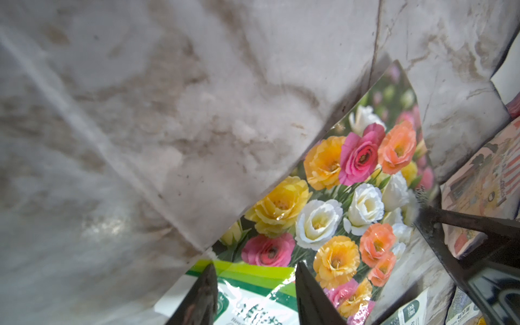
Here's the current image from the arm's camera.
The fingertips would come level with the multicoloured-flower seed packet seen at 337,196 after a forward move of 2.1 cm.
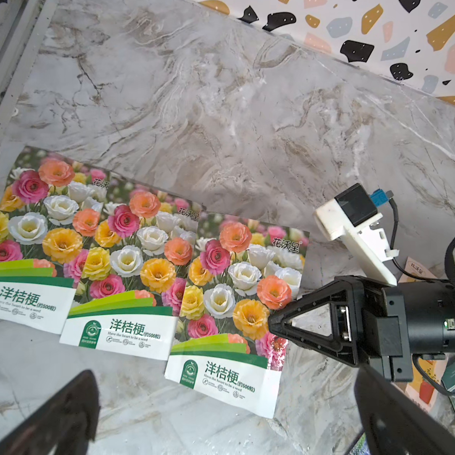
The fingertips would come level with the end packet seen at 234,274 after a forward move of 16.6 cm.
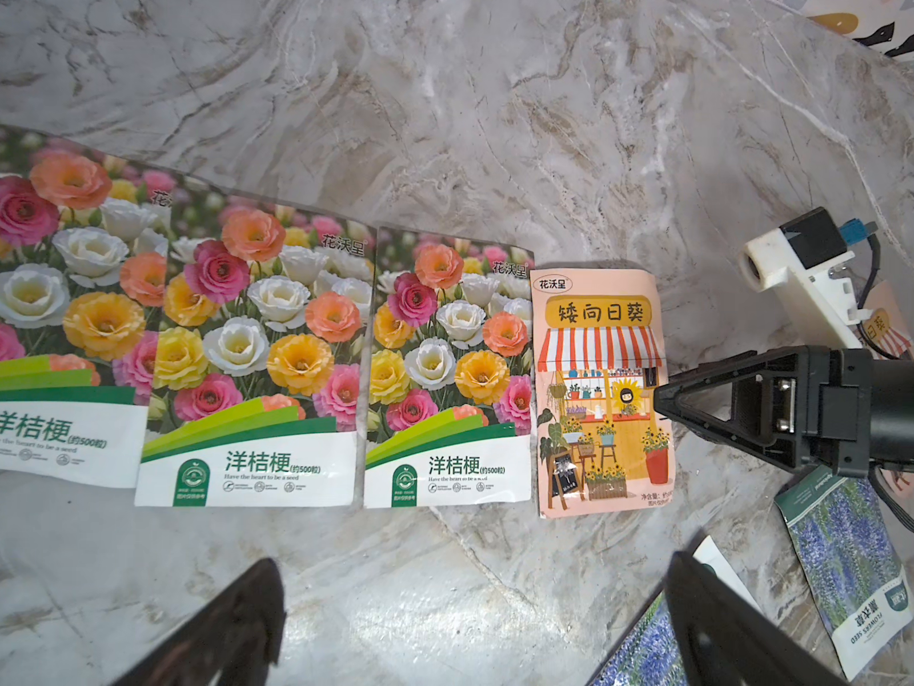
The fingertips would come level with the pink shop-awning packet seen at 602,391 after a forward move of 19.1 cm.
